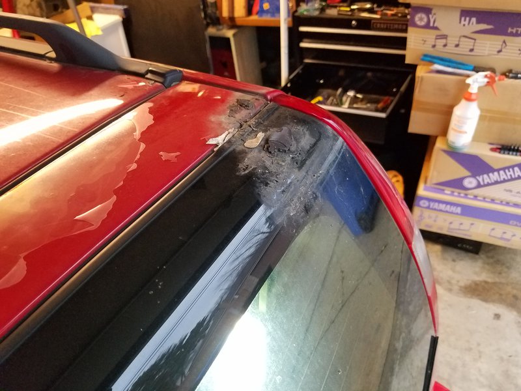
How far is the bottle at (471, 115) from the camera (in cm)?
141.6
